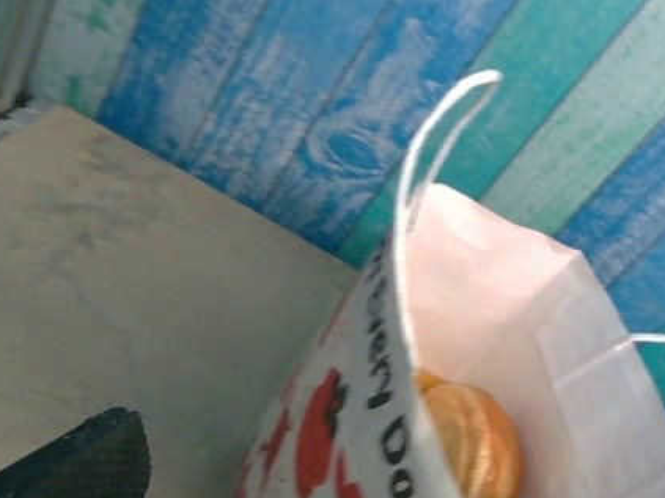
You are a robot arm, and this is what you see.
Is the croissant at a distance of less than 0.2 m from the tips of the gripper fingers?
No
